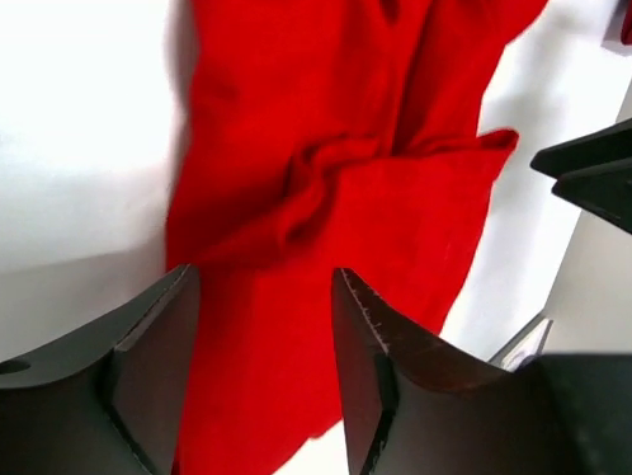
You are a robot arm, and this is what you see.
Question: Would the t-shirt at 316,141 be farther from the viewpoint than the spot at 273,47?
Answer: Yes.

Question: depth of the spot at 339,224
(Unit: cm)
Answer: 20.6cm.

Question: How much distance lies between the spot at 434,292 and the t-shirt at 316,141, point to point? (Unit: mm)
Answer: 161mm.

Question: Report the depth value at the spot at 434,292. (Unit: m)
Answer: 0.318m.

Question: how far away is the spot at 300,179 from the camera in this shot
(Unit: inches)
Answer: 7.4in.

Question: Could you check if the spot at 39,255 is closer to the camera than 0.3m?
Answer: Yes.

